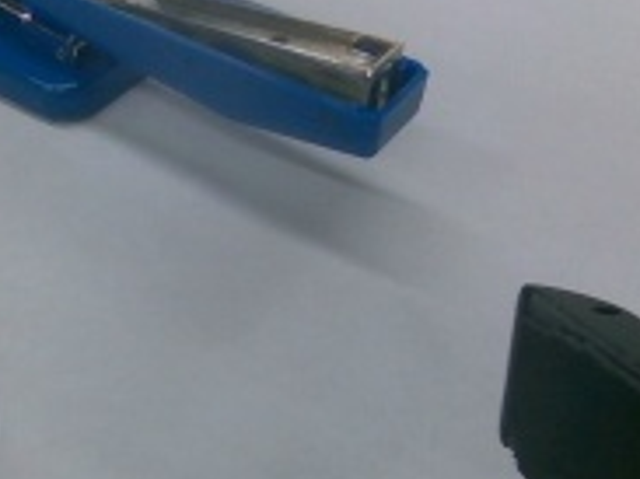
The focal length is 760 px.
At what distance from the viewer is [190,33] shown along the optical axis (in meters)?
0.18

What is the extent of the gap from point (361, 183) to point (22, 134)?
0.09 meters

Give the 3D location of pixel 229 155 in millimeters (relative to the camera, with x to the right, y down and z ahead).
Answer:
(-25, -22, 200)

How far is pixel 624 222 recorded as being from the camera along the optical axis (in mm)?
197

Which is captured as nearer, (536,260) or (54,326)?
(54,326)

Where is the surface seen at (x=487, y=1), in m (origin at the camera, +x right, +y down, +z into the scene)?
(0.051, -0.076, 0.262)

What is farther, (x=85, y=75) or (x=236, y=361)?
(x=85, y=75)

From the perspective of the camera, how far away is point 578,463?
0.291 feet

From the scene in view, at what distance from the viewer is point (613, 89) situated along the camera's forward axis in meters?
0.23

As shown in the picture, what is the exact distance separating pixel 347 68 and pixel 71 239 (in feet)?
0.24

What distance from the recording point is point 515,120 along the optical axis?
0.723 ft

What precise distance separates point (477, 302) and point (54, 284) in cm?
9.4

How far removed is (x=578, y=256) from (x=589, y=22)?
0.10 meters

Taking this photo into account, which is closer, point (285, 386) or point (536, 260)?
point (285, 386)

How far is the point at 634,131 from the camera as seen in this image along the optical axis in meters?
0.22

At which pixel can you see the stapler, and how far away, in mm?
(138, 29), 184 mm

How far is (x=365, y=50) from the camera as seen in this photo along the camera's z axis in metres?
0.17

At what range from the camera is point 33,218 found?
0.585ft
